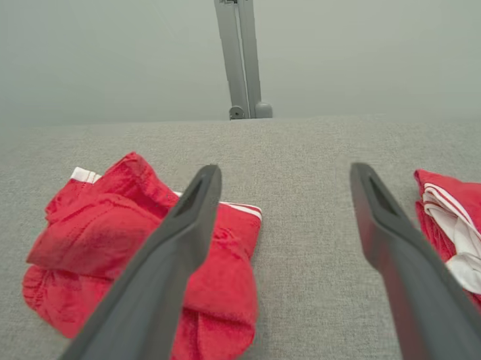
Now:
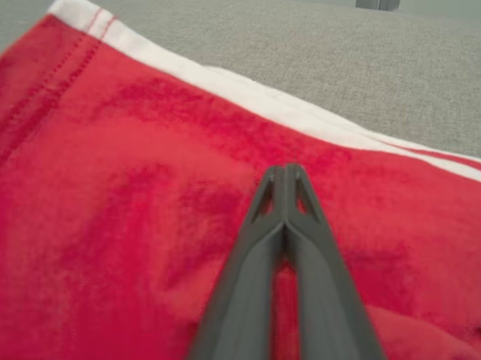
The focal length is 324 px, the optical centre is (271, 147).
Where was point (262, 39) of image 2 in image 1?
[158, 158]
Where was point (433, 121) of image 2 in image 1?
[245, 188]
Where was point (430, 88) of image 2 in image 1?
[246, 171]
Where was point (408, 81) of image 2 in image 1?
[236, 169]
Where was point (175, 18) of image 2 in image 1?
[101, 153]
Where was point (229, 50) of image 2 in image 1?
hidden
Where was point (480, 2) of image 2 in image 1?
[311, 89]
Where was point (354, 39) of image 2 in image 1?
[210, 148]
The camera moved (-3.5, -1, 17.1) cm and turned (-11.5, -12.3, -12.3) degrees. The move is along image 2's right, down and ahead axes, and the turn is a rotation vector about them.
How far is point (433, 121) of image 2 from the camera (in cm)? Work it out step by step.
Same point in image 1: (245, 188)
Lens distortion: small
Without the rotation = (245, 188) rotated by (11.5, 12.3, 12.3) degrees = (313, 124)
Disparity in x = 313 − 433 = -120 px
Pixels from centre = 313 − 271 = 42 px
Depth = (focal length × move right − pixels from centre × move ahead) / disparity = (324 × (-3.5) − 42 × 17.1) / (-120) = (-1134 − 718.2) / (-120) = -1852.2 / (-120) = 15.4 cm
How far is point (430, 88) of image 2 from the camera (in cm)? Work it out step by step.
Same point in image 1: (246, 171)
Lens distortion: small
Without the rotation = (246, 171) rotated by (11.5, 12.3, 12.3) degrees = (318, 108)
Disparity in x = 318 − 430 = -112 px
Pixels from centre = 318 − 271 = 47 px
Depth = (focal length × move right − pixels from centre × move ahead) / disparity = (324 × (-3.5) − 47 × 17.1) / (-112) = (-1134 − 803.7) / (-112) = -1937.7 / (-112) = 17.3 cm
